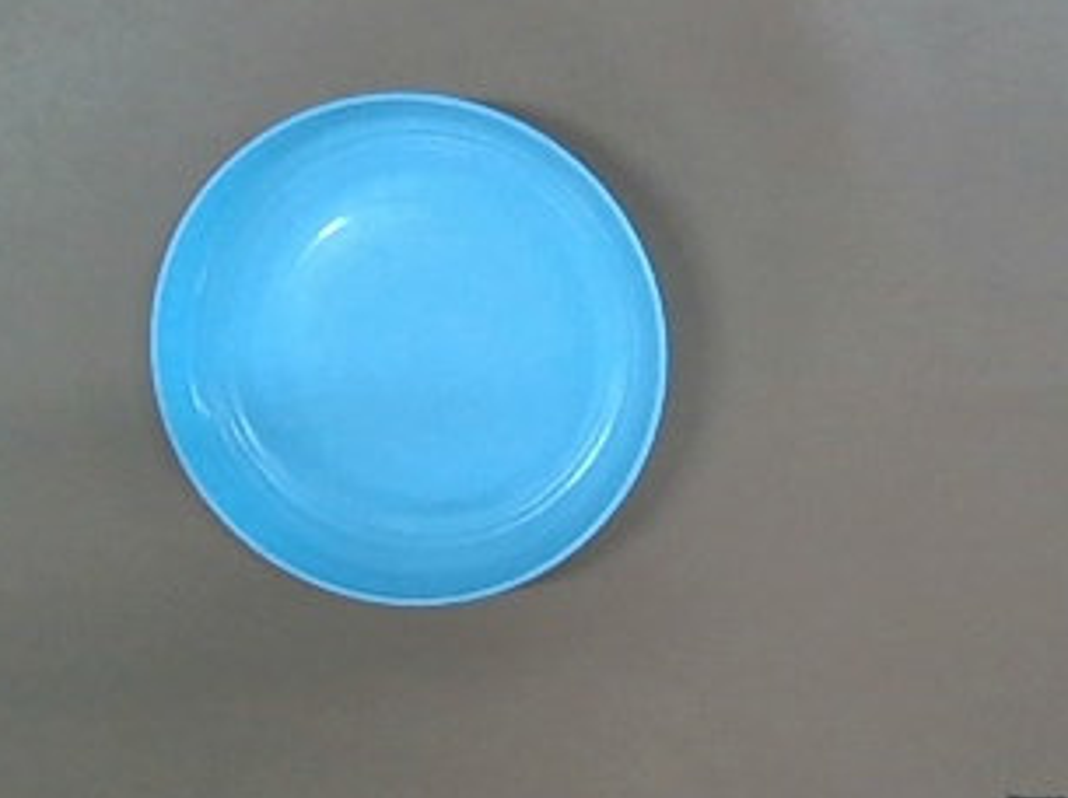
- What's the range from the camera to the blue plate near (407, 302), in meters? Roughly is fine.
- Roughly 0.53m
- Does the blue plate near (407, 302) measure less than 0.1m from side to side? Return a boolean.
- False
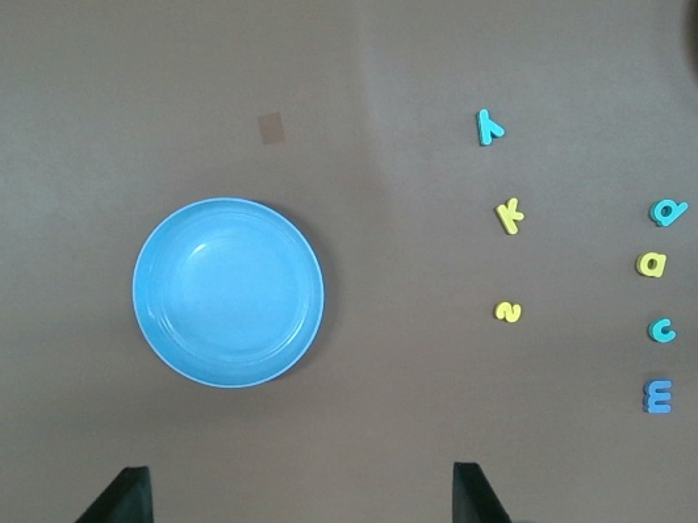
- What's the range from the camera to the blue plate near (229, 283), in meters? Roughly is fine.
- Roughly 0.54m
